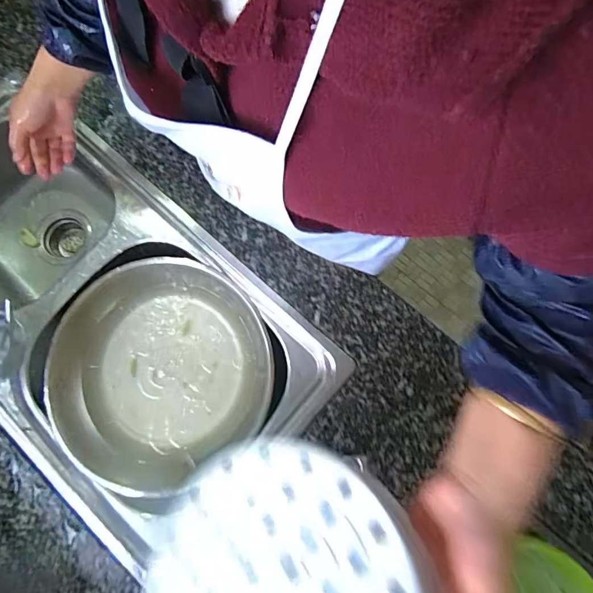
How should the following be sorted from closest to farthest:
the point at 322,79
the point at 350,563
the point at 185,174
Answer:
the point at 322,79 → the point at 350,563 → the point at 185,174

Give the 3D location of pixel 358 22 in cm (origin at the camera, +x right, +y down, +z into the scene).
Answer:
(2.3, -10.2, 15.3)

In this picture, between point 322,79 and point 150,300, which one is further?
point 150,300

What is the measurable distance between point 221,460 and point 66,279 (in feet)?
1.20

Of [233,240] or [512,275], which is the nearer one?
[512,275]

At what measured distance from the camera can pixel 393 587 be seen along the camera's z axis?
311 millimetres

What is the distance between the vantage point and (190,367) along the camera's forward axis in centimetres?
65.4

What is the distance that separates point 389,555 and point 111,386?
1.509ft

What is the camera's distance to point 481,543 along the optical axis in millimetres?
317

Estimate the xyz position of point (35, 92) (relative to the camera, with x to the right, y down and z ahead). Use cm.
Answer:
(-31.0, -24.2, 46.6)

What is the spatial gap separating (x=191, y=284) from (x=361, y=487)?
414 mm

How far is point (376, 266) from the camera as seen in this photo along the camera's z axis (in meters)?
0.58

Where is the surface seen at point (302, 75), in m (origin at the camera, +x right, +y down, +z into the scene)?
(0.002, -0.099, 0.184)

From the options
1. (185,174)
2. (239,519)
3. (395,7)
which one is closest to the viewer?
(395,7)

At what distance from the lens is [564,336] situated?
33.4 centimetres

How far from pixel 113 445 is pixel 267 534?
35.7 centimetres

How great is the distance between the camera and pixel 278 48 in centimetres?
17.1

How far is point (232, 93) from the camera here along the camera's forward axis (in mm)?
237

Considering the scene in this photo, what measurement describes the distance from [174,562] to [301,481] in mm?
120

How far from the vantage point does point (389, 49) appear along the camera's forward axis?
149 mm

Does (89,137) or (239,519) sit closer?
(239,519)

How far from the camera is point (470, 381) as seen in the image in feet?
1.22

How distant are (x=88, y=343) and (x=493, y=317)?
1.750 feet
